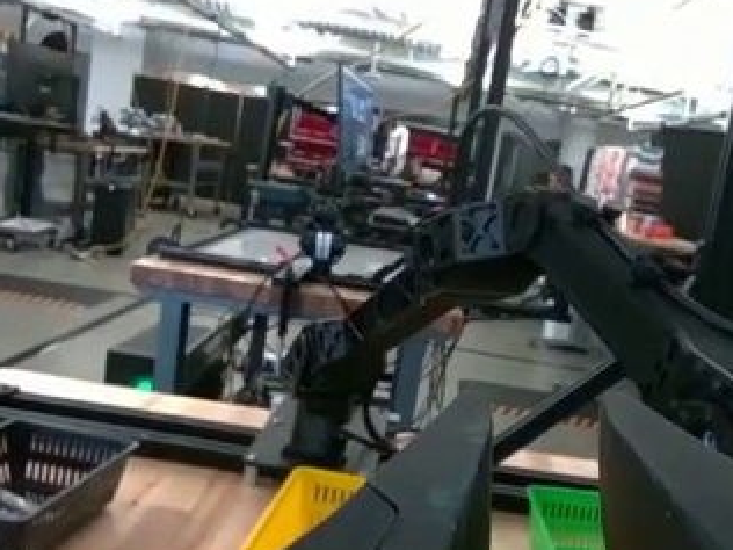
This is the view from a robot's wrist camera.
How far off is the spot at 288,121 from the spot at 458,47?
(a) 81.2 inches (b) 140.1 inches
(a) 81.2 inches
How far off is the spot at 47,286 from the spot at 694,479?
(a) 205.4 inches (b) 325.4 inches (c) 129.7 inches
(a) 205.4 inches
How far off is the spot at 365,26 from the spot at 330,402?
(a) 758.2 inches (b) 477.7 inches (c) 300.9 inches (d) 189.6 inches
(d) 189.6 inches
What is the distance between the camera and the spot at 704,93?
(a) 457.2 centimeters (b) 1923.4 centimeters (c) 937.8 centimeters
(a) 457.2 centimeters
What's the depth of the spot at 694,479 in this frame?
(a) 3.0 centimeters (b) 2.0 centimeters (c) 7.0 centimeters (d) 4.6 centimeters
(c) 7.0 centimeters
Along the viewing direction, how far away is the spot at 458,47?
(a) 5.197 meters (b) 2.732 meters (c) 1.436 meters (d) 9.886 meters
(a) 5.197 meters
